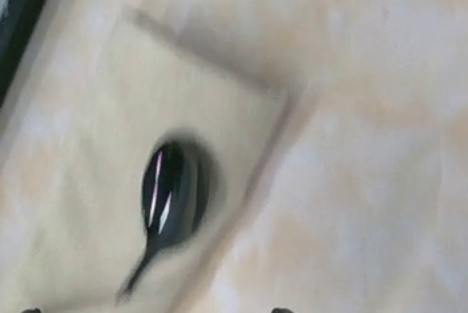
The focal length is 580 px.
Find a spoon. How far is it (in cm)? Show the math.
Pixel: (177, 185)
Edges: (142, 218), (197, 229)
Size in the image = √((197 − 142)² + (229 − 218)²) = 56 px
Real size ≈ 2.5 cm
Depth = focal length × real size ÷ size in the image = 580 × 2.5 ÷ 56 = 25.9 cm
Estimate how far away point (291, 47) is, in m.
0.255
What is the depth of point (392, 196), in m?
0.235
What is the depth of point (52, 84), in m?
0.318
